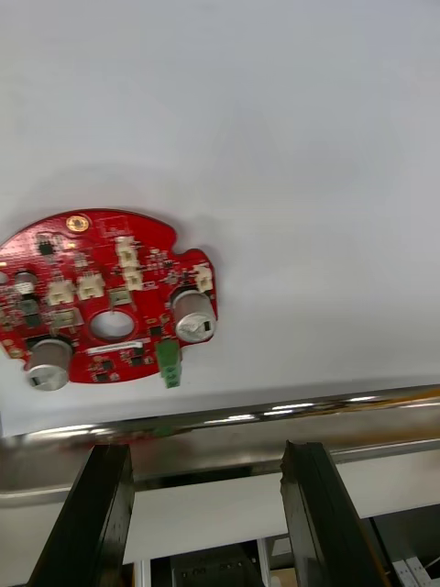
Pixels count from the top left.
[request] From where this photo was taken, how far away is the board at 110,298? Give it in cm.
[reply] 14.3 centimeters
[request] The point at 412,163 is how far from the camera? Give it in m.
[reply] 0.155 meters
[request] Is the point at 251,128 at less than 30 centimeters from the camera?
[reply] yes
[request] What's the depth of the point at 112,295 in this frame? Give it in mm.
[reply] 142 millimeters
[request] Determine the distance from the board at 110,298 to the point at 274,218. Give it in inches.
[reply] 3.0 inches
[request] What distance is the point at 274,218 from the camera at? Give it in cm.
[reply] 15.3 centimeters
